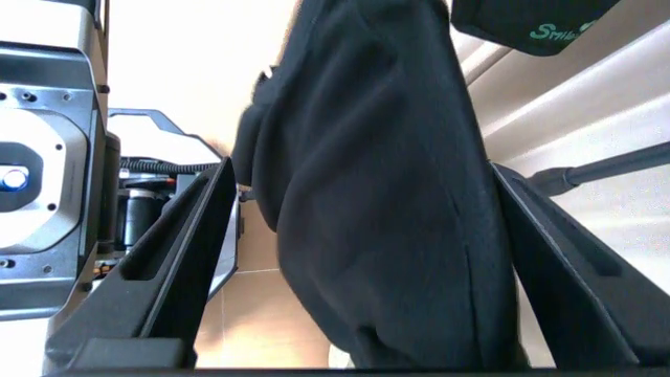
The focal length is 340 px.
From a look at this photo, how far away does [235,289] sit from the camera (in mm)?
1047

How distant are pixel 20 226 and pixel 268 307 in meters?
0.838

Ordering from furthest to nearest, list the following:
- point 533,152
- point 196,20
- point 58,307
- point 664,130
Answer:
1. point 196,20
2. point 533,152
3. point 664,130
4. point 58,307

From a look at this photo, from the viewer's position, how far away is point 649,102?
56.3cm

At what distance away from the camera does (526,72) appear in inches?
32.15

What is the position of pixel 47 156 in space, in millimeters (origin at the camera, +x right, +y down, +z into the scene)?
(-283, -34, 329)

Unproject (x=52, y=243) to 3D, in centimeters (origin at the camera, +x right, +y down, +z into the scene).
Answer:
(-27.4, 5.2, 32.4)

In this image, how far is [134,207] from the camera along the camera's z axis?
84.1 cm

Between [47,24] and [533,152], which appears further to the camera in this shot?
[533,152]

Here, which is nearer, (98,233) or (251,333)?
(98,233)

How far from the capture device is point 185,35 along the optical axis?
1.155 metres

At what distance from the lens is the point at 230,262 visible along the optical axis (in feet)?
2.818

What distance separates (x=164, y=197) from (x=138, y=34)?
63.8 centimetres

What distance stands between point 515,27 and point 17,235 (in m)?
0.728

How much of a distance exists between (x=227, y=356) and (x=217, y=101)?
2.716 feet

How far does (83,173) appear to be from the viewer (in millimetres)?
343

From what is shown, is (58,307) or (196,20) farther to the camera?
(196,20)

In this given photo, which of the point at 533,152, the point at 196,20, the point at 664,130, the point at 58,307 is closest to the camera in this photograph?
the point at 58,307

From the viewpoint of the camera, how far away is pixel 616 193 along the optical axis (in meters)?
0.645

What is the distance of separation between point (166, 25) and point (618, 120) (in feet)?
4.268

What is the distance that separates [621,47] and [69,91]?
829 millimetres

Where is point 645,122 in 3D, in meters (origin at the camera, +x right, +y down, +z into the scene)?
(0.542, -0.119, 0.574)

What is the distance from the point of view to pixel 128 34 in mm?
1111
